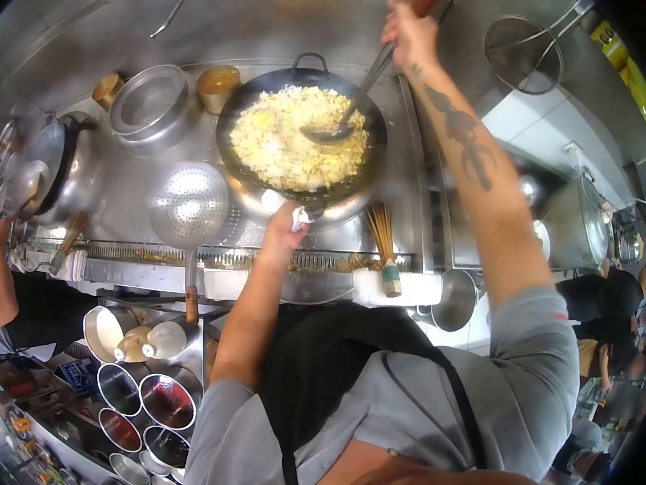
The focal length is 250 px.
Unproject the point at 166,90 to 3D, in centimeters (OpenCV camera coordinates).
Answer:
(-51.9, -52.7, 60.1)

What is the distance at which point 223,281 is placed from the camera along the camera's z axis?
66.8 centimetres

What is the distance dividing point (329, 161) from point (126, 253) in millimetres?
744

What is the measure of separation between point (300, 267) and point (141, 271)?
504 millimetres

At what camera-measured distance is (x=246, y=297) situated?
0.410 m

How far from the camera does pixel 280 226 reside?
1.544 ft

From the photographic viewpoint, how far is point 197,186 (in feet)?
2.220

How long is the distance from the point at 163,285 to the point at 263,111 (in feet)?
1.904

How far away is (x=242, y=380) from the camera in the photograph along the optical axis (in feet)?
1.047

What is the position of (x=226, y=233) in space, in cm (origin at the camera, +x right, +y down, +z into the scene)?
(-29.2, -2.8, 71.7)

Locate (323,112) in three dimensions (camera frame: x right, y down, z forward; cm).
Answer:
(0.8, -37.4, 64.8)

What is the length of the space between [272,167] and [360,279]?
0.385 metres

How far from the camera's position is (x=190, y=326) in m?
0.607

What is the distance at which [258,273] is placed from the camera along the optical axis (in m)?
0.430

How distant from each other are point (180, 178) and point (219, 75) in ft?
1.342

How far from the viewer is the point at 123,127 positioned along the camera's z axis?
22.95 inches

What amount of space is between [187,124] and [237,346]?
2.553 feet

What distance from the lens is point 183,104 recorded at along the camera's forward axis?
0.657 m
